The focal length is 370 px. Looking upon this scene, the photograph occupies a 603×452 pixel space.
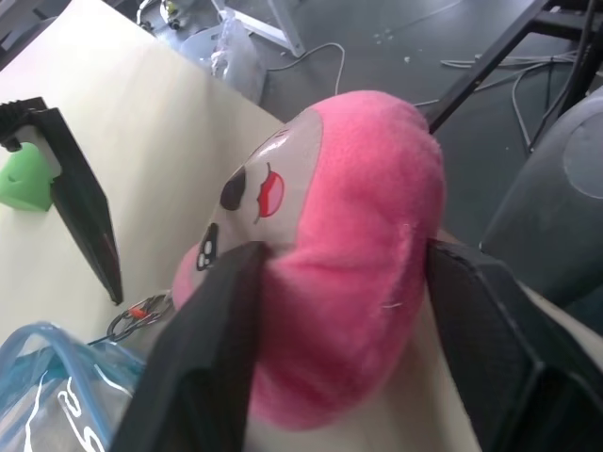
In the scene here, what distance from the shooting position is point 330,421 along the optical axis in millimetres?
96

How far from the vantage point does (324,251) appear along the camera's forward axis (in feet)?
0.296

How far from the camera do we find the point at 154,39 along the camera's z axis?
0.327 meters

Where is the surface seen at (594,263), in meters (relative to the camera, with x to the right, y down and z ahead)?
(0.207, 0.025, 0.257)

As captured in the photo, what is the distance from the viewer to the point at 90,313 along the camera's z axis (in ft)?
0.616

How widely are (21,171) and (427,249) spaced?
0.944 feet

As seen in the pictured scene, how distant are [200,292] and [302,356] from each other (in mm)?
32

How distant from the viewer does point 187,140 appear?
22.9cm

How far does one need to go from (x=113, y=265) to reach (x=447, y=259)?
0.458 ft

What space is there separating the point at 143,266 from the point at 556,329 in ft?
0.577

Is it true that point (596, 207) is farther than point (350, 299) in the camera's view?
Yes

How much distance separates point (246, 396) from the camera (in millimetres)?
74

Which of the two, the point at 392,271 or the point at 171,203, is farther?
the point at 171,203

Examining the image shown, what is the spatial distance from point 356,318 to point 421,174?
0.039 metres

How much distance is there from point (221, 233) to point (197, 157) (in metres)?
0.104

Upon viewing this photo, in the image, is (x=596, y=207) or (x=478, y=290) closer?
(x=478, y=290)

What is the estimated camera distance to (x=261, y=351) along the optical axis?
0.090m

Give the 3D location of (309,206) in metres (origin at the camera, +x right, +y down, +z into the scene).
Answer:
(0.002, -0.005, 0.095)

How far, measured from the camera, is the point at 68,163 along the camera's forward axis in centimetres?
15.4

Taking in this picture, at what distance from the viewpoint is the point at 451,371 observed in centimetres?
8.6

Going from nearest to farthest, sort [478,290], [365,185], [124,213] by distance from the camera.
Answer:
[478,290], [365,185], [124,213]

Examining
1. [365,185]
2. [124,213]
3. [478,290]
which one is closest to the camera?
[478,290]

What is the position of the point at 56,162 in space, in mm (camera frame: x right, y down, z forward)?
(-101, -27, 152)
